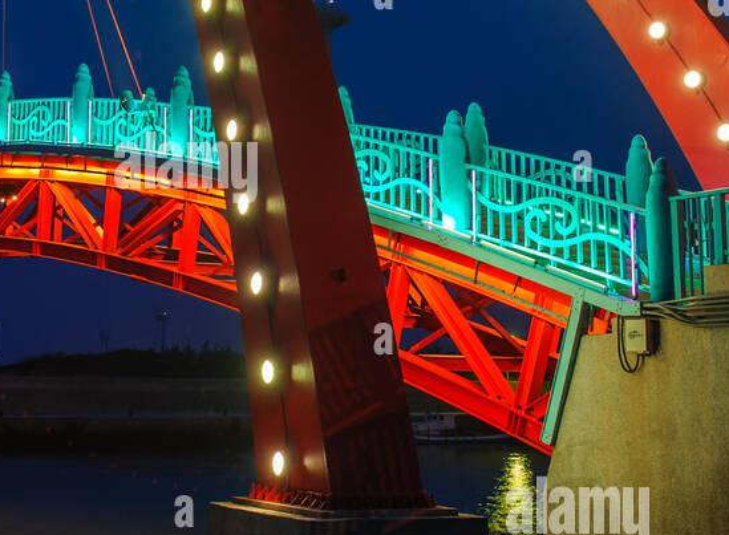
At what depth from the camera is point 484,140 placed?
16.9 meters

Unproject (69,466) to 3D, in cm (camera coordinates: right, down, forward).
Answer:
(-1330, 904, 5778)

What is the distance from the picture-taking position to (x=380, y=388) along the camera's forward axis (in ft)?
28.9

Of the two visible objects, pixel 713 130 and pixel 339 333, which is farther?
pixel 713 130

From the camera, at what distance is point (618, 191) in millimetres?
14724

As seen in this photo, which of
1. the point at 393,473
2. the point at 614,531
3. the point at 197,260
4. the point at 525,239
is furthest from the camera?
the point at 197,260

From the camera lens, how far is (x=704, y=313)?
12.3m

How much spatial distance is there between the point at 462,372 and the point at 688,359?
689cm

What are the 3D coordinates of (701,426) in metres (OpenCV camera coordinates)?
(2.99, 1.42, 12.22)

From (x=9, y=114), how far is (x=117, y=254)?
430 centimetres

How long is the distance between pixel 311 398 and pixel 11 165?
1914cm

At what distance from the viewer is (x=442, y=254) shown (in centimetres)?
1691

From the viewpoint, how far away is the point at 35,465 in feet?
190

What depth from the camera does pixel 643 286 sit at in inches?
579

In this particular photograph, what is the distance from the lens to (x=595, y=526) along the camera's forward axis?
13186 mm

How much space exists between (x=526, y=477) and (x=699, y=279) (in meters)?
41.2

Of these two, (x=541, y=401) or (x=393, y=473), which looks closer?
(x=393, y=473)

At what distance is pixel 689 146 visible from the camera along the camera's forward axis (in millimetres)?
16991

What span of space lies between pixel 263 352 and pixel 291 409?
546 millimetres

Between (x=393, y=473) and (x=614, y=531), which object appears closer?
(x=393, y=473)

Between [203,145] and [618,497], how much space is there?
10867 mm

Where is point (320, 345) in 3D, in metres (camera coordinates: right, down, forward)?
(-0.30, 0.52, 8.67)

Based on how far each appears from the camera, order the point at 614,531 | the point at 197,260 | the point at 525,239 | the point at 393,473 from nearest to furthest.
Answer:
the point at 393,473 → the point at 614,531 → the point at 525,239 → the point at 197,260
